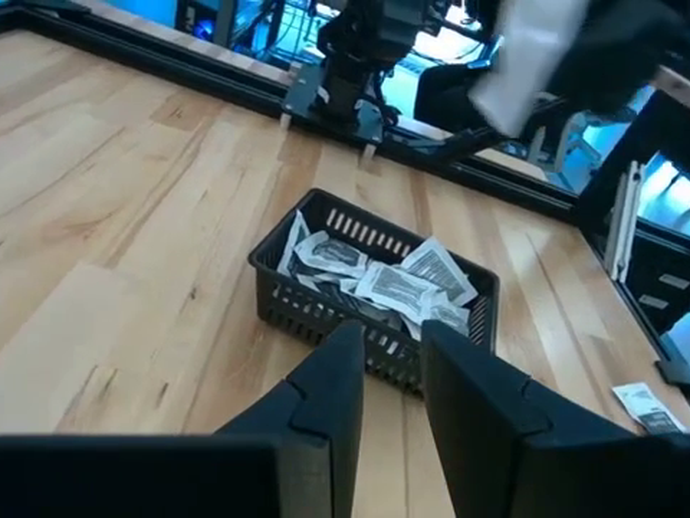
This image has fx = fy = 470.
Point (115, 274) is at a depth of 30.5 centimetres.
Depth comparison of point (189, 148) and point (490, 91): the farther is point (189, 148).
Looking through the camera, point (603, 297) is about 50.5 centimetres away.
The z-distance from the camera to point (341, 298) is 30.5 centimetres.
Going straight from point (115, 274) to point (250, 366) covers 11.0 centimetres.
